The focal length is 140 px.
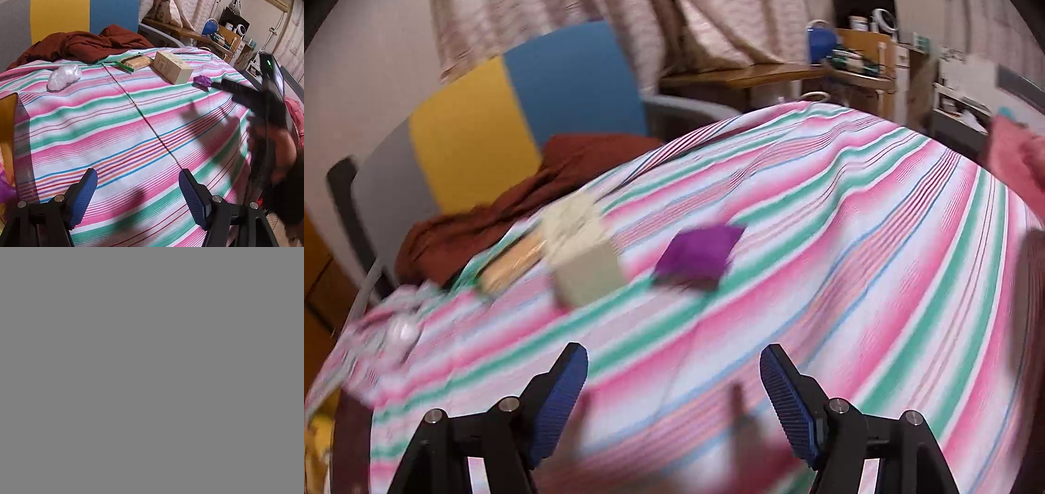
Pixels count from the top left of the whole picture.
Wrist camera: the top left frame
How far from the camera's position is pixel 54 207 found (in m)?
0.054

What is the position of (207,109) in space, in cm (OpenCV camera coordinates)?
(13.0, -3.4, 30.5)

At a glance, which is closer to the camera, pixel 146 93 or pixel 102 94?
pixel 102 94

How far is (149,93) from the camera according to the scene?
27.9 centimetres

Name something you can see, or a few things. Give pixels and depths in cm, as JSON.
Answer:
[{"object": "biscuit pack", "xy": [136, 63], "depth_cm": 32.4}, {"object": "striped tablecloth", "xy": [132, 133], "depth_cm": 20.2}, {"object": "crumpled white plastic wad", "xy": [64, 76], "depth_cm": 21.7}, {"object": "dark red garment", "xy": [86, 44], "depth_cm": 29.1}, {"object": "beige carton", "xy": [173, 68], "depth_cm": 31.8}, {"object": "cluttered desk", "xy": [220, 37], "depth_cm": 147.6}]

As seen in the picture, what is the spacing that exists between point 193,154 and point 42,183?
217 mm

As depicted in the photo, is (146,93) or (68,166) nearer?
(68,166)

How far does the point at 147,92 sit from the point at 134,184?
186 mm

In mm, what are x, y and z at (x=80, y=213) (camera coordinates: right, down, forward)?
(-44, 57, 67)

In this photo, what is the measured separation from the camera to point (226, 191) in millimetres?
178

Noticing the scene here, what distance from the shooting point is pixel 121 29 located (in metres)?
0.567

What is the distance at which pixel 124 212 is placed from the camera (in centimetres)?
12.9

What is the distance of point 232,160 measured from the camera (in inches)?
8.74

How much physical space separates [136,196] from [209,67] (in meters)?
0.536

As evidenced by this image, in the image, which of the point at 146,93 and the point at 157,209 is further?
the point at 146,93

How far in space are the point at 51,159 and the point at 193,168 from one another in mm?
196

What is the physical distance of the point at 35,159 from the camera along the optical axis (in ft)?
0.434

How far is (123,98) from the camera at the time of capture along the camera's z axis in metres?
0.247
